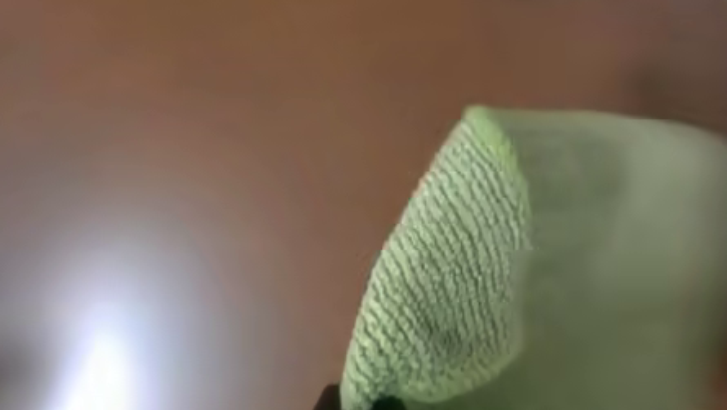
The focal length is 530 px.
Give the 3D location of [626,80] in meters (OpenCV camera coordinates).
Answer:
(0.161, -0.076, 0.330)

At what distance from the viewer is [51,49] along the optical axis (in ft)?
1.076

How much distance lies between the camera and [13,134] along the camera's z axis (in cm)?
32.3

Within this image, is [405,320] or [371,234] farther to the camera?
[371,234]

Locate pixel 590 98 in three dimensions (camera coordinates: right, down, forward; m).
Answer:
(0.139, -0.065, 0.329)

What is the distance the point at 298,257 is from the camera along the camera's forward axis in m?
0.318

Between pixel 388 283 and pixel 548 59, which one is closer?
pixel 388 283

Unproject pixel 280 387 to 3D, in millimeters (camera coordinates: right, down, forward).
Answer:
(-50, 109, 311)

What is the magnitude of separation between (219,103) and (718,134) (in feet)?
1.001

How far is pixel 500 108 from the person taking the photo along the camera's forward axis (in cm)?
32.6

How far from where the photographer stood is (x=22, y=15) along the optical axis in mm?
330

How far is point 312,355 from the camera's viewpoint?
0.313m

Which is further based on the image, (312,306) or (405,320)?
(312,306)

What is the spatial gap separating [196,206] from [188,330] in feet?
0.246

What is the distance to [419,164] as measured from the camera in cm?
32.4

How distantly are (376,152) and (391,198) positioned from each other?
0.096 feet

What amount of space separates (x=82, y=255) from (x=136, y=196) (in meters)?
0.049

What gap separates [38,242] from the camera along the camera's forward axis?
0.317 metres

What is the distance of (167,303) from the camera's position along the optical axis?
31.5 cm

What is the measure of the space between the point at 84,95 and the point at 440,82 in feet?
0.722

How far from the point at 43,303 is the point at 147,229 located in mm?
78
